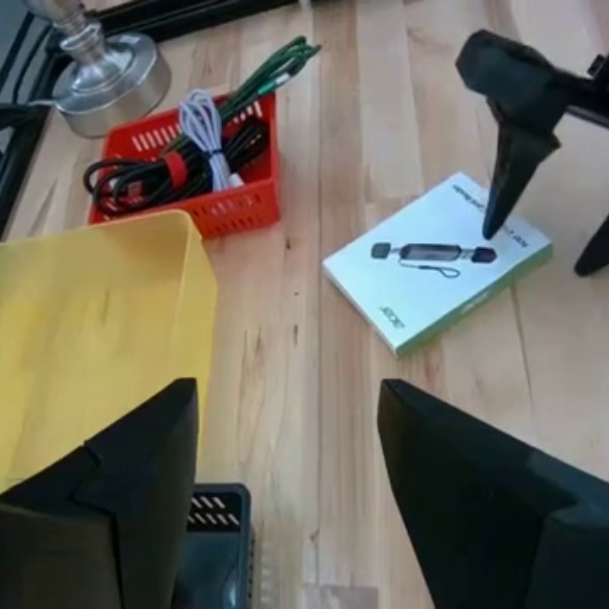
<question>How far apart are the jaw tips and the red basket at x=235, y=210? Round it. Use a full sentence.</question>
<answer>Measured from the fingertips, the red basket is 32 cm away.</answer>
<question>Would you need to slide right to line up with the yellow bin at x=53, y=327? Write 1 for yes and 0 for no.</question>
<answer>0</answer>
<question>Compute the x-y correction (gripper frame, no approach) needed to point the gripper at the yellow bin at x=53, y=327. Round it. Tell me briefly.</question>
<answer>Go 17 cm to the left and 12 cm down.</answer>
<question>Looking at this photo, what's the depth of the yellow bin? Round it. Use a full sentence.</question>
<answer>The camera is separated from the yellow bin by 46 cm.</answer>
